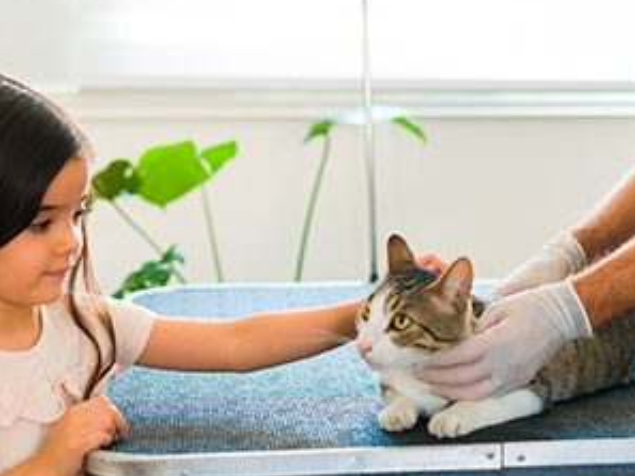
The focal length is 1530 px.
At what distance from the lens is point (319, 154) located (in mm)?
2994

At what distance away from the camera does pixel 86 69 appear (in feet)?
9.63

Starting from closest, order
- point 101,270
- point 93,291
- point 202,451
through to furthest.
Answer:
1. point 202,451
2. point 93,291
3. point 101,270

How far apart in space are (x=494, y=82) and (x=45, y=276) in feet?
5.81

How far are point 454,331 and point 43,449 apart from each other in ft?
1.19

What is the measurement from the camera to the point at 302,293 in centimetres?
218

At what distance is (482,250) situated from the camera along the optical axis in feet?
10.0

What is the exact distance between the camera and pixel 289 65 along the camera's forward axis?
2977 millimetres

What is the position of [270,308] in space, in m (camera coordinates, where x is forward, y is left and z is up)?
(2.01, 0.06, -0.09)

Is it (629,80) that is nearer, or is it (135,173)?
(135,173)

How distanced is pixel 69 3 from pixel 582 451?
1.91 m

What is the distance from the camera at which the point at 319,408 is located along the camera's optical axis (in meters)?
1.40

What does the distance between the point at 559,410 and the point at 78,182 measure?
0.48 m

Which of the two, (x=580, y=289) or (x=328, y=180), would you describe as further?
(x=328, y=180)

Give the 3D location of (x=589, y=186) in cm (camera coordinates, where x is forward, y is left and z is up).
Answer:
(307, -55, 10)

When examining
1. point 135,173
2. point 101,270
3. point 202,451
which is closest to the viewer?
point 202,451

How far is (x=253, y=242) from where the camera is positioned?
302cm

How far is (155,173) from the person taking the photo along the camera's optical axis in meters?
2.53

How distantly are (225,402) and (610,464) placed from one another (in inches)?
14.9

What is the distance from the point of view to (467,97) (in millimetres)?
3025

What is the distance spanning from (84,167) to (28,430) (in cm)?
24

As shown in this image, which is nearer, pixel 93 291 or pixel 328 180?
pixel 93 291

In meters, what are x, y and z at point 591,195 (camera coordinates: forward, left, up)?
(3.07, -0.55, 0.09)
